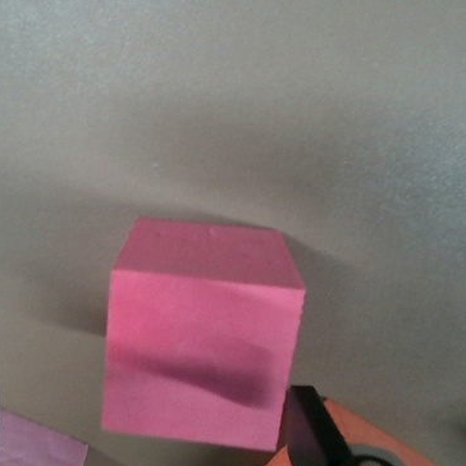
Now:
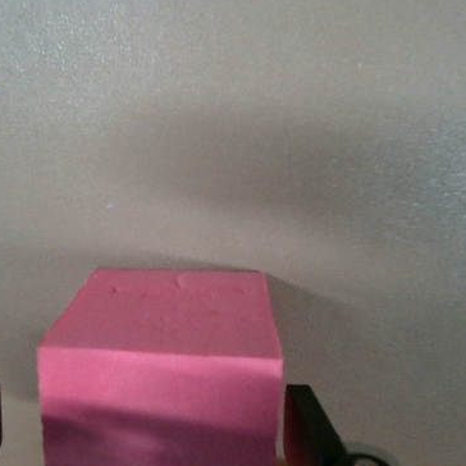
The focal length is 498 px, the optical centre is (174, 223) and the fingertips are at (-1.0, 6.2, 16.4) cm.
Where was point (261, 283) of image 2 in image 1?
[279, 238]
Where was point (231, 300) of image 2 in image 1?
[256, 248]
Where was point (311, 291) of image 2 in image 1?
[317, 249]
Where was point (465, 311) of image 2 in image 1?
[438, 274]
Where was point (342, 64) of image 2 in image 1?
[361, 62]
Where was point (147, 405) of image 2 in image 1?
[195, 319]
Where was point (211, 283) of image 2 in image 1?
[238, 235]
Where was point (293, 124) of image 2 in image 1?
[316, 109]
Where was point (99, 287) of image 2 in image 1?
[145, 231]
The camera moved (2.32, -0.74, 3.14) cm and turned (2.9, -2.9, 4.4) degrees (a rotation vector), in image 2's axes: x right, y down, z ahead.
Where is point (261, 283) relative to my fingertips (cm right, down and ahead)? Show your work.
Same point in image 1: (279, 238)
Lens distortion: small
Corrected for the turn = (279, 238) rotated by (-2.9, 2.9, -4.4) degrees = (308, 254)
Disparity in x = 308 - 261 = 47 px
Pixels from centre = 308 - 174 = 134 px
Depth = (focal length * move right - pixels from centre * move ahead) / disparity = (498 * 2.32 - 134 * 3.14) / 47 = (1155.36 - 420.76) / 47 = 734.6 / 47 = 15.6 cm
Right of the camera = (x - centre x) * depth / focal length = (261 - 174) * 15.6 / 498 = 2.7 cm
Down from the camera = (y - centre y) * depth / focal length = (283 - 223) * 15.6 / 498 = 1.9 cm
Offset = (right, down, depth) - fingertips = (2.7, 1.9, 15.6) - (-1.0, 6.2, 16.4) = (3.7, -4.3, -0.8) cm
If I closed now, would that point be between the fingertips? no
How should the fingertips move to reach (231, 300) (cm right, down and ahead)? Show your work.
Same point in image 1: (256, 248)
Lens distortion: small
Corrected for the turn = (256, 248) rotated by (-2.9, 2.9, -4.4) degrees = (285, 266)
Disparity in x = 285 - 231 = 54 px
Pixels from centre = 285 - 174 = 111 px
Depth = (focal length * move right - pixels from centre * move ahead) / disparity = (498 * 2.32 - 111 * 3.14) / 54 = (1155.36 - 348.54) / 54 = 806.82 / 54 = 14.9 cm
Right of the camera = (x - centre x) * depth / focal length = (231 - 174) * 14.9 / 498 = 1.7 cm
Down from the camera = (y - centre y) * depth / focal length = (300 - 223) * 14.9 / 498 = 2.3 cm
Offset = (right, down, depth) - fingertips = (1.7, 2.3, 14.9) - (-1.0, 6.2, 16.4) = (2.7, -3.9, -1.5) cm
If I closed now, would that point be between the fingertips? no
